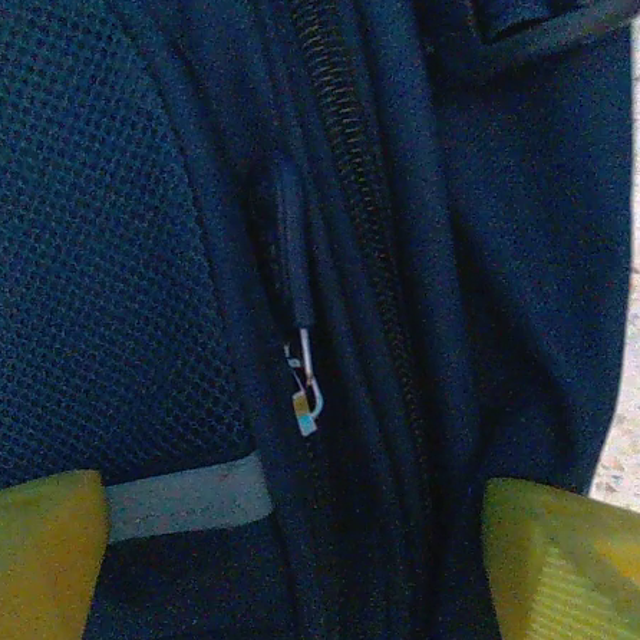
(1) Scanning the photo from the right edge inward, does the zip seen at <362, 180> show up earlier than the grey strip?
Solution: yes
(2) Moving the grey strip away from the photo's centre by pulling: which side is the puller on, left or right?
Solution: left
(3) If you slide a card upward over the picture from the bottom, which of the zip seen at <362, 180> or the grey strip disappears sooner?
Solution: the grey strip
